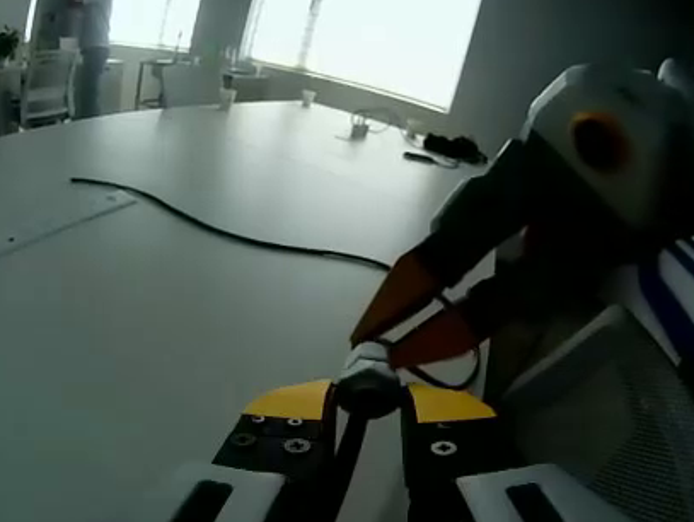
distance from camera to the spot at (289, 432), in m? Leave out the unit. 0.085
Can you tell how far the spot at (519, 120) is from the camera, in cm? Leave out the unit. 195.7
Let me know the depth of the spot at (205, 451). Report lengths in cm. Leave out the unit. 23.6
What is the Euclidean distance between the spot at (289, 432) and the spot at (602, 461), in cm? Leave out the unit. 26.6
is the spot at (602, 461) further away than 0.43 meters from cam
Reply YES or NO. NO
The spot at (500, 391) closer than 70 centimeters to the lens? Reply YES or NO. YES
